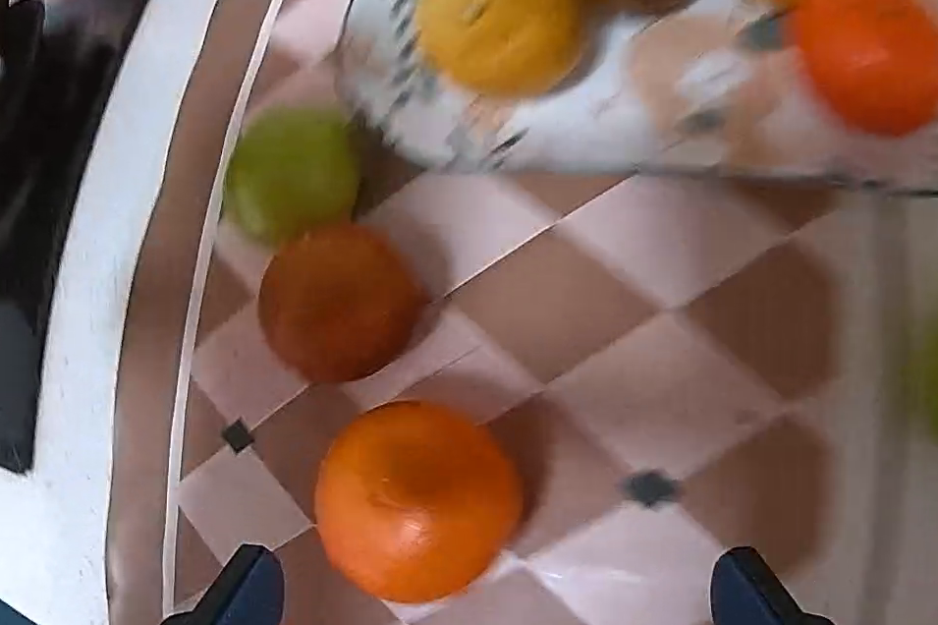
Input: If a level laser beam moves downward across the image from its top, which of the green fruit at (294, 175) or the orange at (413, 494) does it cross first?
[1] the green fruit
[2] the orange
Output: 1
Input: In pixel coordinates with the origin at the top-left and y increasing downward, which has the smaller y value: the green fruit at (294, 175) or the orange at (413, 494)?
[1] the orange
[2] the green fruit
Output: 2
